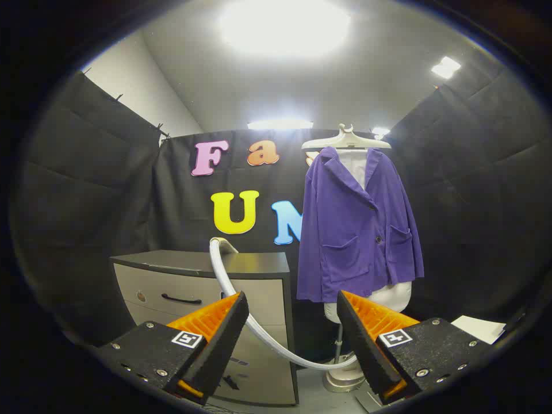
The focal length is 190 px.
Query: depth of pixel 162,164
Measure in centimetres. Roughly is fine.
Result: 118 cm
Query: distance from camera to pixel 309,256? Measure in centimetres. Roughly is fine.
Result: 57 cm
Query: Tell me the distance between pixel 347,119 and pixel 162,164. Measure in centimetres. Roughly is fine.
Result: 294 cm
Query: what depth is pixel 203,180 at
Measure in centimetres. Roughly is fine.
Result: 121 cm
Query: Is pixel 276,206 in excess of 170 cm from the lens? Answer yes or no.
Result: no
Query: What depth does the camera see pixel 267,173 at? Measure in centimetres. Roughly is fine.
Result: 122 cm
